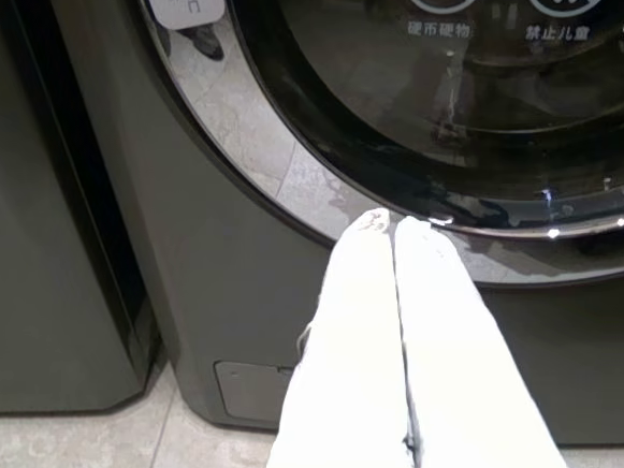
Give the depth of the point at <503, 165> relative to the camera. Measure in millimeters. roughly 532 millimeters
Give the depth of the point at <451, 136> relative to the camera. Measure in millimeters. roughly 520 millimeters
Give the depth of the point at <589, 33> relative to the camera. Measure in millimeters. roughly 452 millimeters
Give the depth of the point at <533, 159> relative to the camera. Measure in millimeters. roughly 525 millimeters
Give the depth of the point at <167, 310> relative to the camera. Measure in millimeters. roughly 702 millimeters
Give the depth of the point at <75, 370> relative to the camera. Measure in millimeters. roughly 795 millimeters
